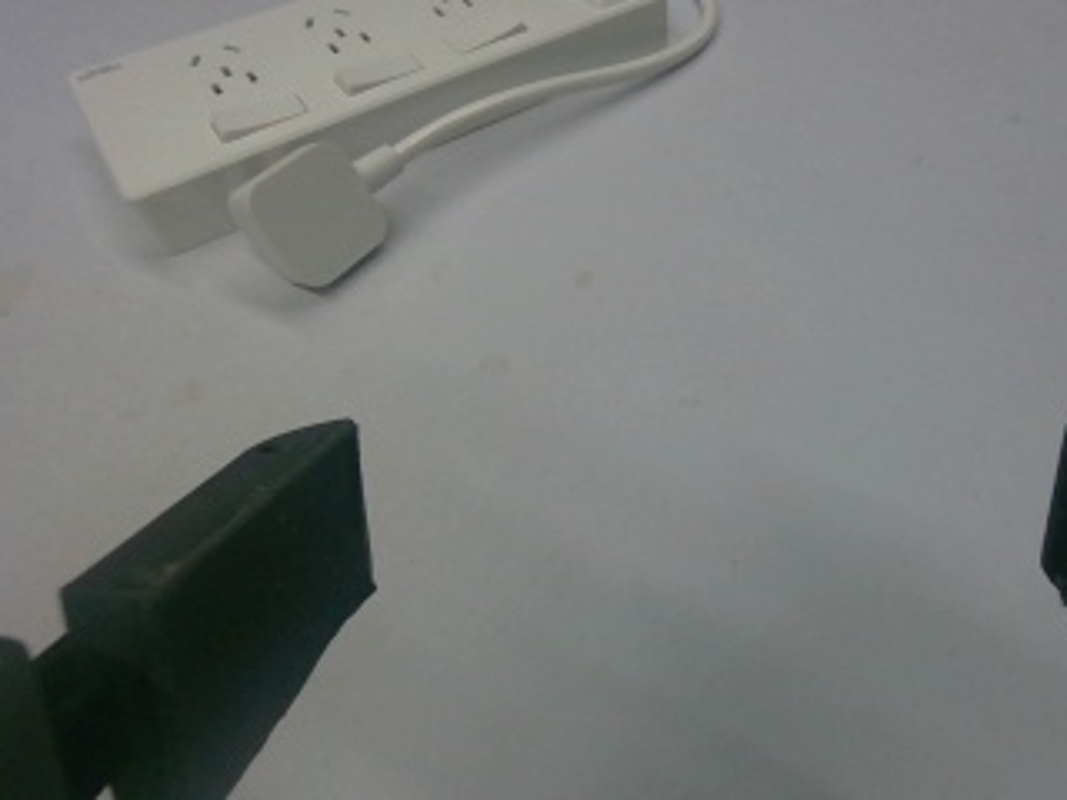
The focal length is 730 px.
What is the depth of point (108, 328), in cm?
22.5
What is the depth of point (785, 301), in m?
0.229
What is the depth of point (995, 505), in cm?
18.8
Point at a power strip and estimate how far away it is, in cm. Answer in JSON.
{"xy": [338, 71], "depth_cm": 25.9}
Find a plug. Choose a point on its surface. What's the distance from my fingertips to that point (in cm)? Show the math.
Where the fingertips would meet: pixel (693, 441), depth ≈ 11.2 cm
Plug: pixel (311, 215), depth ≈ 22.0 cm
Forward = object depth - fingertip depth = 22.0 - 11.2 = 10.8 cm
Right of the fingertips ≈ -10.7 cm
Down from the fingertips ≈ -6.2 cm
Straight-line distance = √(forward² + right² + down²) = √(10.8² + (-10.7)² + (-6.2)²) = 16.4 cm
